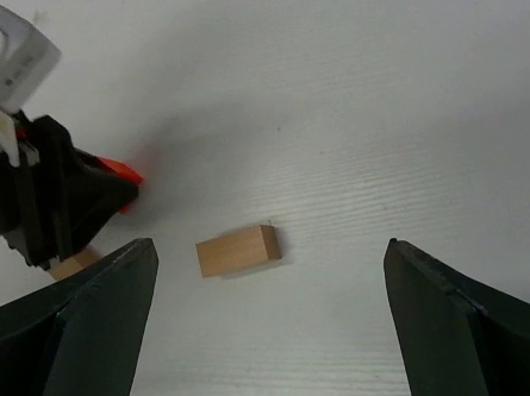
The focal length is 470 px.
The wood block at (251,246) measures 2.3 cm across.
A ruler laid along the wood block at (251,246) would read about 5.3 cm.
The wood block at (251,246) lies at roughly 30.6 cm from the camera.
